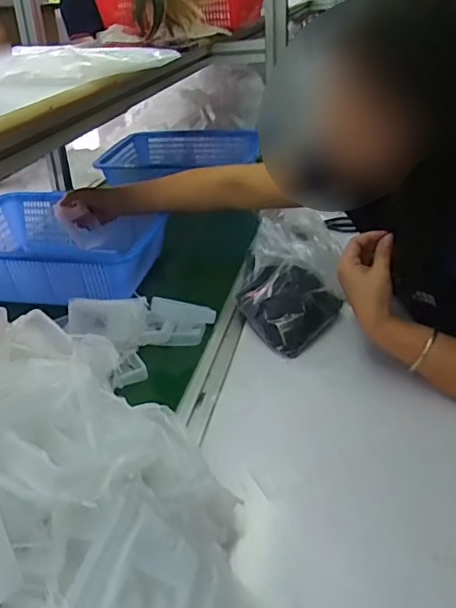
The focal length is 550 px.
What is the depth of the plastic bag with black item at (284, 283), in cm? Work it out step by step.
Endpoints: (290, 209), (290, 358)
Physical size ~ 22.1 cm
Size in the image = 358 - 209 = 149 px
Distance = focal length * physical size / size in the image = 550 * 22.1 / 149 = 81.6 cm
